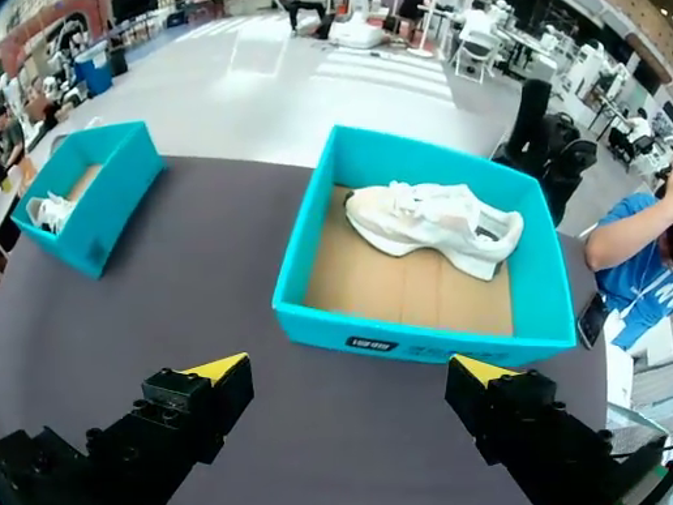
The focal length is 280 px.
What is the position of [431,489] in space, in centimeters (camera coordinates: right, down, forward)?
(12.7, 33.2, 25.9)

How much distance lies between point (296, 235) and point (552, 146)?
1185 millimetres

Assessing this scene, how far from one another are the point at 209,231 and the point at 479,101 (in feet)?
11.045

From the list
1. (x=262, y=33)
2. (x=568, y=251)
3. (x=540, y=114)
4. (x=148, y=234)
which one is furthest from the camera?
(x=262, y=33)

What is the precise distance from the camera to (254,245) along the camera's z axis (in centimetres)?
44.3

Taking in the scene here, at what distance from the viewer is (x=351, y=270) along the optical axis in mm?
426

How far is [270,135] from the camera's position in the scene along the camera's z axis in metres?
1.335

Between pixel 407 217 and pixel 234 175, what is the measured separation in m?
0.362

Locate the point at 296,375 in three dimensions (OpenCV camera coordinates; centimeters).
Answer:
(-5.6, 16.6, 34.5)

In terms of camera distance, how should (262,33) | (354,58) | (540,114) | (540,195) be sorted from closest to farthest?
(540,195) < (540,114) < (262,33) < (354,58)

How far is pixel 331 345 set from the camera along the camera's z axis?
0.338 metres

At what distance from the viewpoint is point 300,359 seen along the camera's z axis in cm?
35.7

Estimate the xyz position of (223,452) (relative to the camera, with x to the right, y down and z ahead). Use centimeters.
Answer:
(-15.8, 26.9, 27.8)

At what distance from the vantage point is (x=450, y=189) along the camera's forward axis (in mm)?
387

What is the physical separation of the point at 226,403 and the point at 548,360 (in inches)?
20.44

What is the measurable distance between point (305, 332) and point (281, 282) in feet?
0.259

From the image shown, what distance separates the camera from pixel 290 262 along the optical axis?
27.3cm

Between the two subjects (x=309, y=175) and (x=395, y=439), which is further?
(x=309, y=175)

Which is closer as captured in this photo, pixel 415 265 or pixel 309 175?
pixel 415 265

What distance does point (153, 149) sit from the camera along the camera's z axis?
1.568 feet

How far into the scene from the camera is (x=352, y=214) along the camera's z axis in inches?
16.39

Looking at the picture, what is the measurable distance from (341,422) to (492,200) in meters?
0.456

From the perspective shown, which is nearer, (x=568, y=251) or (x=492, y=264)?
(x=492, y=264)
